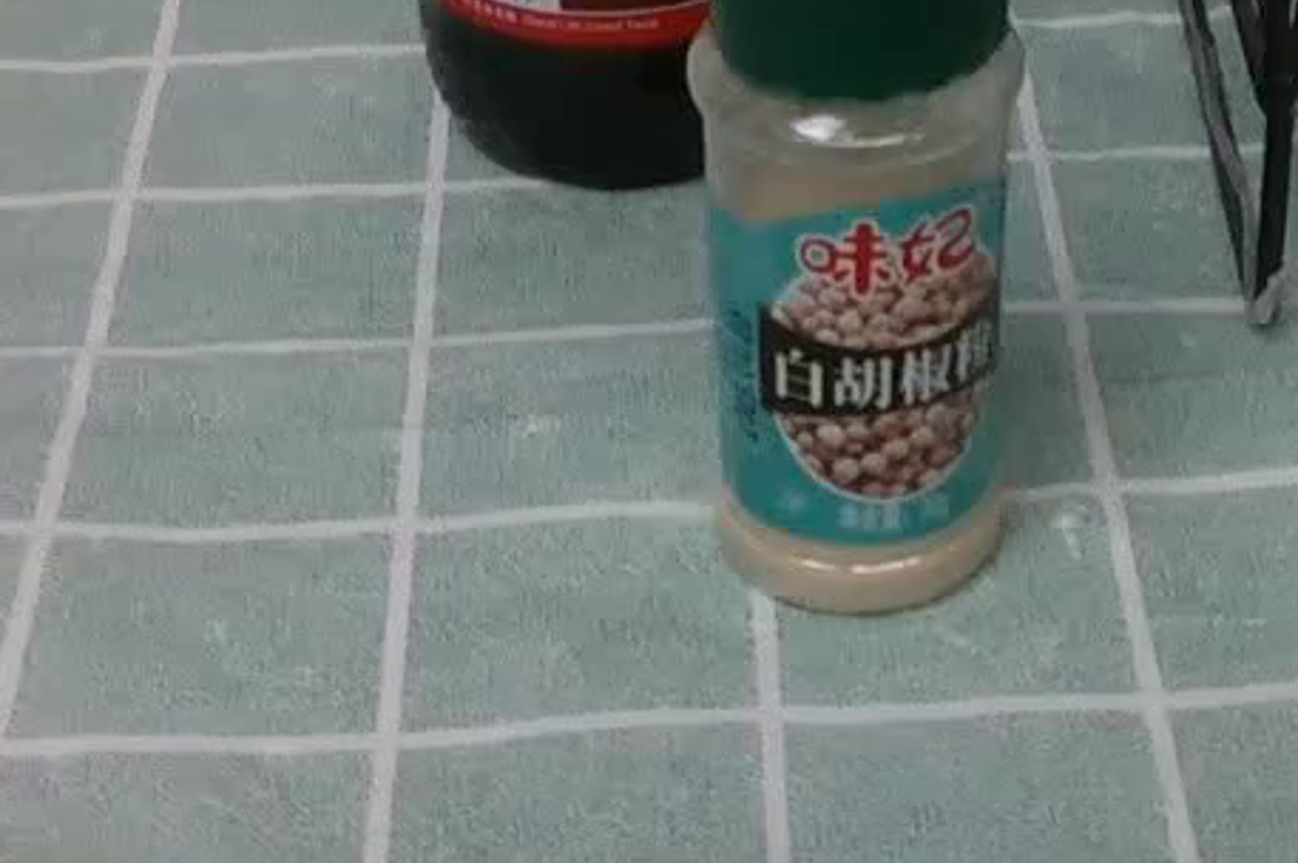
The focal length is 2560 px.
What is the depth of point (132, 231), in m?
0.389
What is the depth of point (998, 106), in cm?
28.9
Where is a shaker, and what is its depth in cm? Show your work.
Pixel: (859, 279)
Edges: (708, 180), (1003, 191)
Size in the image = √((1003 - 708)² + (191 - 180)²) = 295 px
True size ≈ 3.4 cm
Distance = focal length × true size / size in the image = 2560 × 3.4 / 295 = 29.5 cm
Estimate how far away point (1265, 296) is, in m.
0.368
